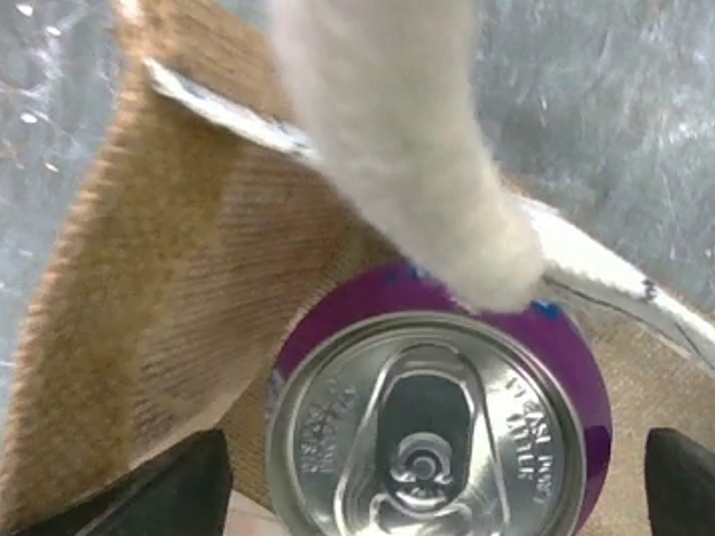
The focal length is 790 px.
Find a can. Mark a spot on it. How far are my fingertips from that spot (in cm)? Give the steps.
Where the fingertips would meet: pixel (433, 445), depth ≈ 14.9 cm
Can: pixel (440, 434), depth ≈ 12.8 cm
Forward = object depth − fingertip depth = 12.8 − 14.9 = -2.1 cm
Right of the fingertips ≈ 0.1 cm
Down from the fingertips ≈ -0.4 cm
Total distance = √(forward² + right² + down²) = √((-2.1)² + 0.1² + (-0.4)²) = 2.1 cm
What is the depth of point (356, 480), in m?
0.13
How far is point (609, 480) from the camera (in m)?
0.25
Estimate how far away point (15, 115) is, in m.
0.24
